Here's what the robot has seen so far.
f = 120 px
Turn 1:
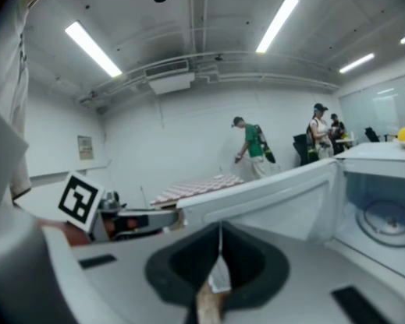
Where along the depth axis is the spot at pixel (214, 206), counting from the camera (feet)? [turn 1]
0.6 feet
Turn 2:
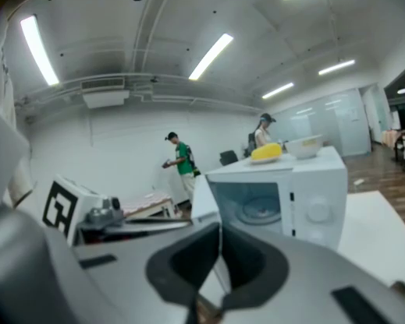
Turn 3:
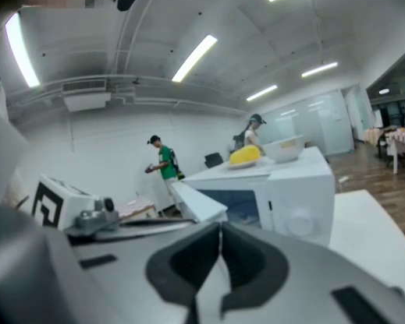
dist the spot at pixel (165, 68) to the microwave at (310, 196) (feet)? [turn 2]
12.5 feet
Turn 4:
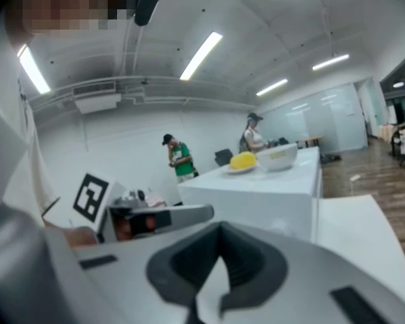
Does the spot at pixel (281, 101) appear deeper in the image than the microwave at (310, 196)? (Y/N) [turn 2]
Y
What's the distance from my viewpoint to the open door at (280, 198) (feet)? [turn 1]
0.6 feet
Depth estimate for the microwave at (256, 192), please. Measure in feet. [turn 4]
0.6 feet
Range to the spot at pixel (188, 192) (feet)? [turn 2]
8.2 feet
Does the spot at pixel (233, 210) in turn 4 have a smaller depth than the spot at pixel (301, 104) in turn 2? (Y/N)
Y
